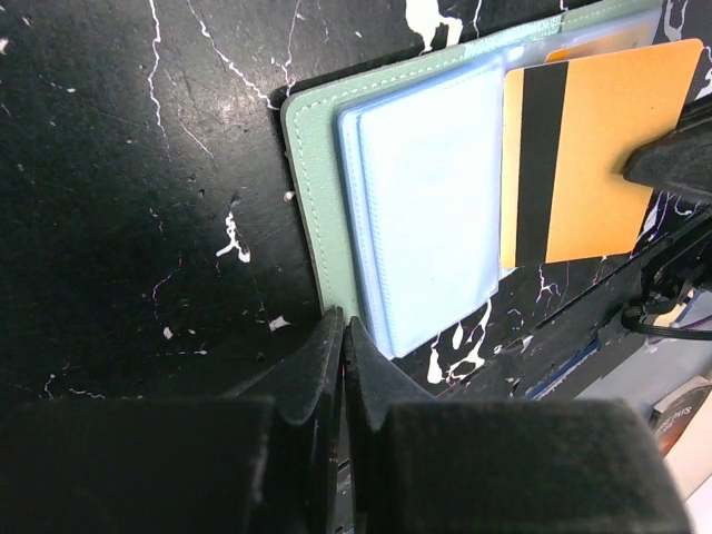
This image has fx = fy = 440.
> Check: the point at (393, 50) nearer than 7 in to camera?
Yes.
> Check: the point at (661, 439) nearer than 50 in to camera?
Yes.
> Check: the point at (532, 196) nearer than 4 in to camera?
No.
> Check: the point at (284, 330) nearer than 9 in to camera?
Yes.
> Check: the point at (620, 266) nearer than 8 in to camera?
No.
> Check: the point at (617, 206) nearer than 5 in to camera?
No.
